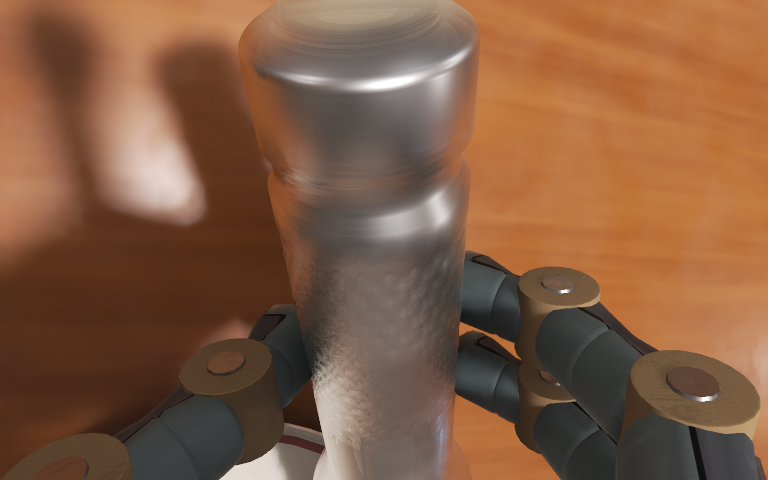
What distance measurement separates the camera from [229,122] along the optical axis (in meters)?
0.205

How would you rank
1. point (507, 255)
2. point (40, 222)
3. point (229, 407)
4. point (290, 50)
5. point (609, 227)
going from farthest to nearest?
point (609, 227) > point (507, 255) > point (40, 222) > point (229, 407) > point (290, 50)

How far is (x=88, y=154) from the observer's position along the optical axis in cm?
18.9

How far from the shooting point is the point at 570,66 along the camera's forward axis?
25.6cm

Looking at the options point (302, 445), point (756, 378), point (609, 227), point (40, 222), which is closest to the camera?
point (40, 222)

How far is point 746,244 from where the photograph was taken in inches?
12.41

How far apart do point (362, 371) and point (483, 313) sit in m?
0.024

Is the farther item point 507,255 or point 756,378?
point 756,378

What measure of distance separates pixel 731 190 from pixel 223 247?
0.877 feet

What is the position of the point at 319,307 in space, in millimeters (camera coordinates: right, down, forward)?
(-10, 10, 86)

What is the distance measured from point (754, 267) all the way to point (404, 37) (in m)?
0.335

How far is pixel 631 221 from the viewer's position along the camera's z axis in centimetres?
28.2

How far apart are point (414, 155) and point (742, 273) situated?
32.2 centimetres

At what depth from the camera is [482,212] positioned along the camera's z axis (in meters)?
0.249

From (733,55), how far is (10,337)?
0.348m

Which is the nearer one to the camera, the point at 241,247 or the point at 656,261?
the point at 241,247

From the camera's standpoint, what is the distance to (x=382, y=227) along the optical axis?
72 millimetres

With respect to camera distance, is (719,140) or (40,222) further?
(719,140)

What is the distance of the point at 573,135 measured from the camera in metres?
0.262

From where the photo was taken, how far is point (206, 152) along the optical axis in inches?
7.99

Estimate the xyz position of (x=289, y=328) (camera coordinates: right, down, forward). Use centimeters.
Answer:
(-1.8, 1.7, 10.6)

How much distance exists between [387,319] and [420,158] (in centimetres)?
2.8

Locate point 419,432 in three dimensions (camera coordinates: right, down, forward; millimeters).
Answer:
(7, 37, 108)
